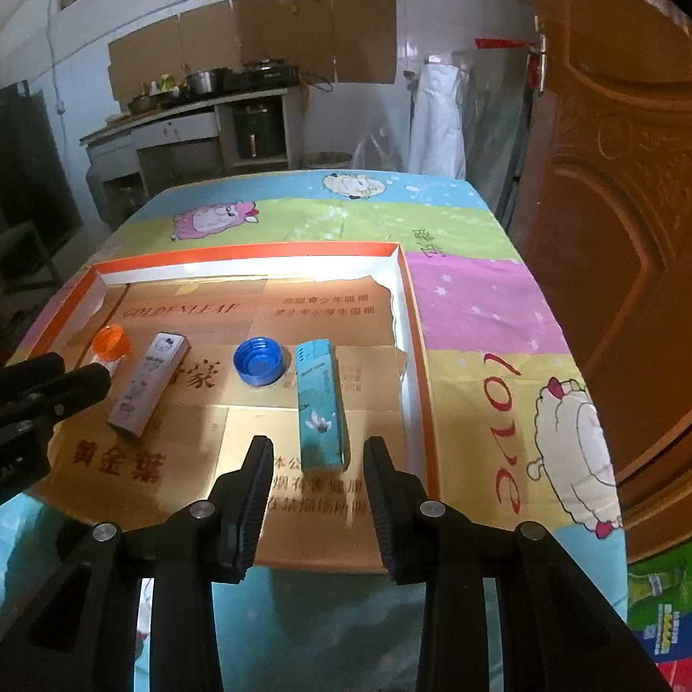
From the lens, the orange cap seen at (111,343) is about 22.2 cm away.
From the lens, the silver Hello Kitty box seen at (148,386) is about 19.4 cm away.
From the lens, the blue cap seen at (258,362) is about 21.0 cm away.
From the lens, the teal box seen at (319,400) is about 18.1 cm away.
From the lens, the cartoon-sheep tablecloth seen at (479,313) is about 24.5 cm away.
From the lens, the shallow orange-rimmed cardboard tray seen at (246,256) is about 26.8 cm away.
